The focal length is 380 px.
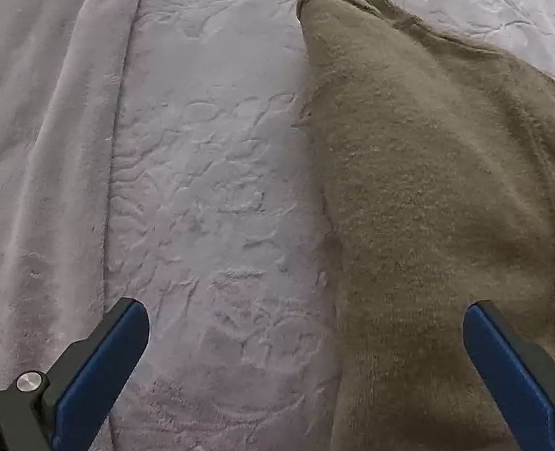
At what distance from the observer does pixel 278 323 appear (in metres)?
0.19

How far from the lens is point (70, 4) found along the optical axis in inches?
8.57

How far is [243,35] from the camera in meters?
0.23

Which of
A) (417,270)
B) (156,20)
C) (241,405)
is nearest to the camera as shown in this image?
(417,270)

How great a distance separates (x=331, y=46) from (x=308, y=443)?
201 millimetres

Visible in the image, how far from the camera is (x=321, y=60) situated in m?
0.16

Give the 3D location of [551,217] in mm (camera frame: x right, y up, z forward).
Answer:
(153, 1, 172)

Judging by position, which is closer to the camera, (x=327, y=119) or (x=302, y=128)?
(x=327, y=119)

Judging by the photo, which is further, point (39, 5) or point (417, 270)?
point (39, 5)

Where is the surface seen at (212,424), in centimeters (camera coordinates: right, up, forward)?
(-3.5, -10.4, 17.5)

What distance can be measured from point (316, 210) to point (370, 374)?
100 millimetres

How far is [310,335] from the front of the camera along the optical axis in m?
0.19

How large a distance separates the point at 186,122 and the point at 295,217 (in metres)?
0.08

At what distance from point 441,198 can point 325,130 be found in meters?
0.06

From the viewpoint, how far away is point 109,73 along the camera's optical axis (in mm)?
212

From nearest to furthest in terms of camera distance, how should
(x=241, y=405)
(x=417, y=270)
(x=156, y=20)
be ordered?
(x=417, y=270) → (x=241, y=405) → (x=156, y=20)

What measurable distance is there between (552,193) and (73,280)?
0.27 metres

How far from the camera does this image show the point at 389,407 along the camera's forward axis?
0.437 ft

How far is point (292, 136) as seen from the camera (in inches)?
8.49

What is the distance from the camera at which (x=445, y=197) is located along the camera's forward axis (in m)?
0.15

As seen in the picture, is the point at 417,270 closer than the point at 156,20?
Yes

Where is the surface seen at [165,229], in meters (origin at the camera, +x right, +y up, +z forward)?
(-0.061, -0.003, 0.199)

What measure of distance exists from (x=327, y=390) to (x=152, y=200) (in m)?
0.14
